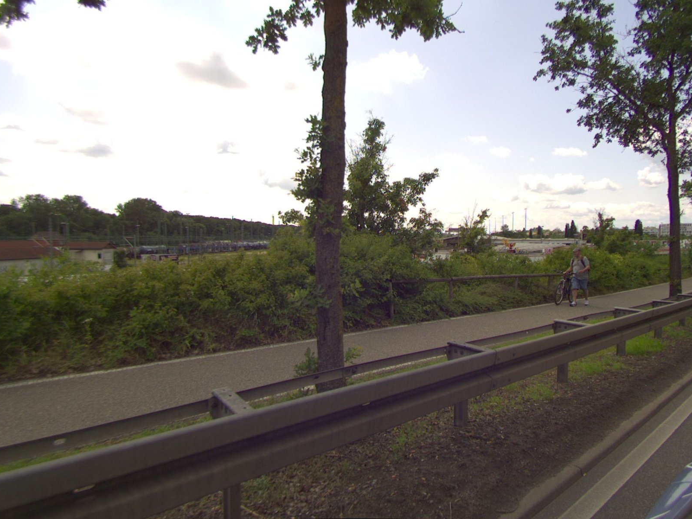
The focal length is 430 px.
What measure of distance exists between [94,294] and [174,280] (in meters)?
0.96

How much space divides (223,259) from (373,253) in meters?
3.03

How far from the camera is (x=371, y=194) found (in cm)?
1133

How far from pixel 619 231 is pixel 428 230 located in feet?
69.2

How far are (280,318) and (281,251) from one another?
158 cm

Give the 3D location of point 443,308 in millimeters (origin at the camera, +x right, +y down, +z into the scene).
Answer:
(2167, 1045, 9432)

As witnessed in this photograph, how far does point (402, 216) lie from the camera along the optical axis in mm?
12528

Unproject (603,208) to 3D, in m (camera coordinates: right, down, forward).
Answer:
(17.32, -3.31, 28.35)

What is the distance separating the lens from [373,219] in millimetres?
11396

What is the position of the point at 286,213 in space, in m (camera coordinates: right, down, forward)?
(-1.66, -1.22, 12.03)

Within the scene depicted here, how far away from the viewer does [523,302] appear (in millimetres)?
11330

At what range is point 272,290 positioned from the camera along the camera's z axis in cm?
687

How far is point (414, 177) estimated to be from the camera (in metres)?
12.0

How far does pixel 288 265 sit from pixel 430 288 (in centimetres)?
329

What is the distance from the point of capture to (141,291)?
228 inches

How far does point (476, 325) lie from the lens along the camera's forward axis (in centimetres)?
832

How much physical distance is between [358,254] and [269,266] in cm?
223

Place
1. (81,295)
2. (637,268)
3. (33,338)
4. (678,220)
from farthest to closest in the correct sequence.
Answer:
(637,268) > (678,220) > (81,295) > (33,338)

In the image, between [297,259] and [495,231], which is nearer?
[297,259]

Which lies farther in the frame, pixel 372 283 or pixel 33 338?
pixel 372 283

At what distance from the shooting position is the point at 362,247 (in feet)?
28.9

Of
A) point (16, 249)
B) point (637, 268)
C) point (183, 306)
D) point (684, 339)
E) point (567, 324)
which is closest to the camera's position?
point (183, 306)

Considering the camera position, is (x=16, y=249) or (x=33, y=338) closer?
(x=33, y=338)
